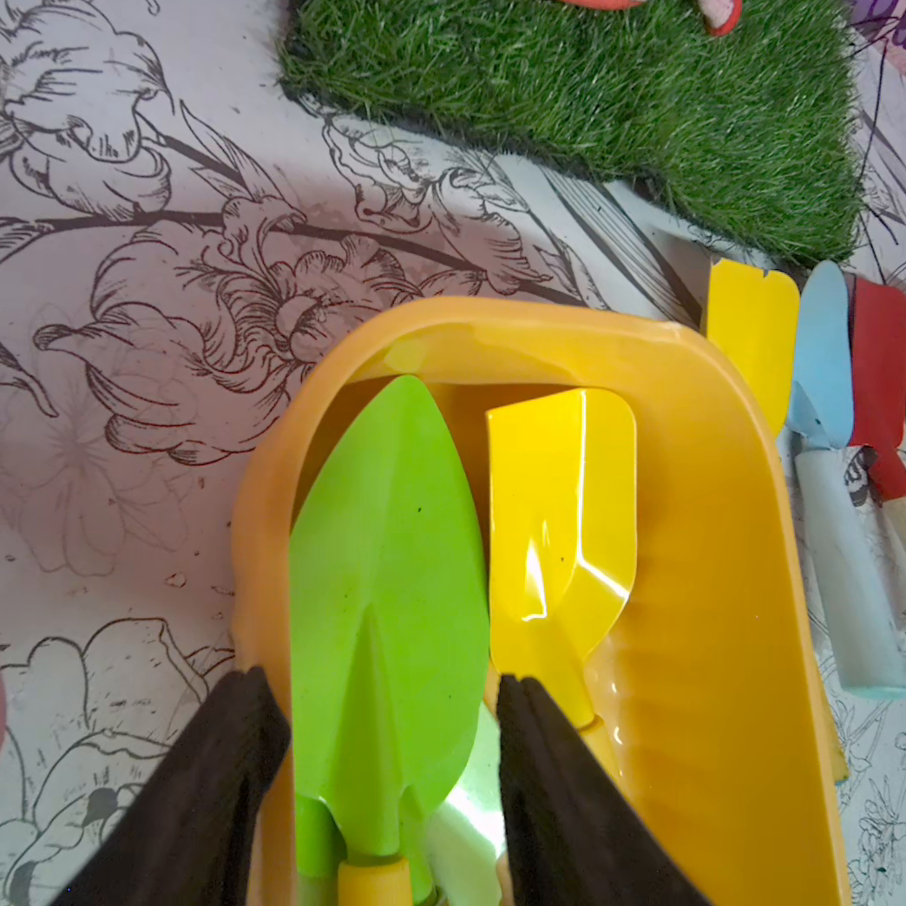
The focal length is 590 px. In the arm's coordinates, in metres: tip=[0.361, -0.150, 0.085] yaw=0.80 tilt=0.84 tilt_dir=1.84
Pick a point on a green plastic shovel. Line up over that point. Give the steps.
Green plastic shovel: pixel (386, 536)
Spot straight below the gripper: (334, 678)
Gap right in the image: about 0.010 m
Gap up in the image: about 0.025 m
Image right, in the arm's axes = (cos(yaw), sin(yaw)) = (cos(0.80), sin(0.80)) = (0.697, 0.717)
Image up, in the arm's axes = (-sin(yaw), cos(yaw)) = (-0.717, 0.697)
Move = gap right * image right + gap up * image up = 0.010 * (0.697, 0.717) + 0.025 * (-0.717, 0.697) = (-0.011, 0.025) m
Goal = tip + move = (0.361, -0.150) + (-0.011, 0.025) = (0.350, -0.125) m
Distance to move = sqrt((-0.011)^2 + 0.025^2) = 0.027 m
Already lined up (within 0.02 m)? 0.027 >= 0.02, so no
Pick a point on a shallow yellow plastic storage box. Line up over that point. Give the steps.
Shallow yellow plastic storage box: pixel (699, 674)
Spot straight below the gripper: (334, 678)
Gap right in the image: about 0.122 m
Gap up in the image: about -0.014 m
Image right, in the arm's axes = (cos(yaw), sin(yaw)) = (cos(0.80), sin(0.80)) = (0.697, 0.717)
Image up, in the arm's axes = (-sin(yaw), cos(yaw)) = (-0.717, 0.697)
Move = gap right * image right + gap up * image up = 0.122 * (0.697, 0.717) + (-0.014) * (-0.717, 0.697) = (0.095, 0.078) m
Goal = tip + move = (0.361, -0.150) + (0.095, 0.078) = (0.456, -0.072) m
Distance to move = sqrt(0.095^2 + 0.078^2) = 0.123 m
Already lined up (within 0.02 m)? 0.123 >= 0.02, so no
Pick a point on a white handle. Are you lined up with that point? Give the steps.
White handle: pixel (872, 666)
Spot straight below the gripper: (334, 678)
Gap right in the image: about 0.266 m
Gap up in the image: about -0.030 m, ignoring height (the point only appears above the landing spot because of the viewpoint)
Image right, in the arm's axes = (cos(yaw), sin(yaw)) = (cos(0.80), sin(0.80)) = (0.697, 0.717)
Image up, in the arm's axes = (-sin(yaw), cos(yaw)) = (-0.717, 0.697)
Move = gap right * image right + gap up * image up = 0.266 * (0.697, 0.717) + (-0.030) * (-0.717, 0.697) = (0.207, 0.170) m
Goal = tip + move = (0.361, -0.150) + (0.207, 0.170) = (0.568, 0.020) m
Distance to move = sqrt(0.207^2 + 0.170^2) = 0.268 m
Lined up (within 0.02 m)? 0.268 >= 0.02, so no
